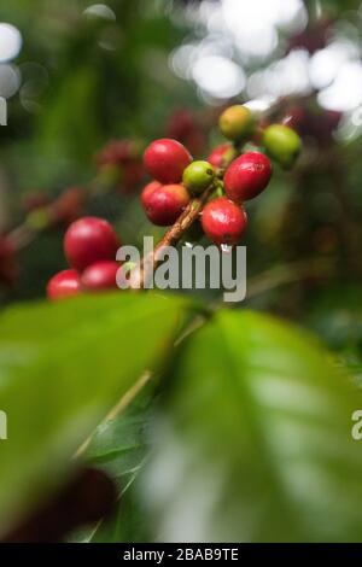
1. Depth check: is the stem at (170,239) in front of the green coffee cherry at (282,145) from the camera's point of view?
Yes
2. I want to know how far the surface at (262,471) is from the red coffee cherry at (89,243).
The distance is about 11.6 cm.
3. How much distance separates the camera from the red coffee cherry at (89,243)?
I'd estimate 28.9 cm.
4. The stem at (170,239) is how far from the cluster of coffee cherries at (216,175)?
Best guess: 2.5 cm.
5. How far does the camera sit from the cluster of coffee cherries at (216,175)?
I'd estimate 26.8 cm.
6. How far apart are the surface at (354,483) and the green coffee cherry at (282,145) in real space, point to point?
The distance is about 13.1 cm.
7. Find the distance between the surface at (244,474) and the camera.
18.9 cm or so.
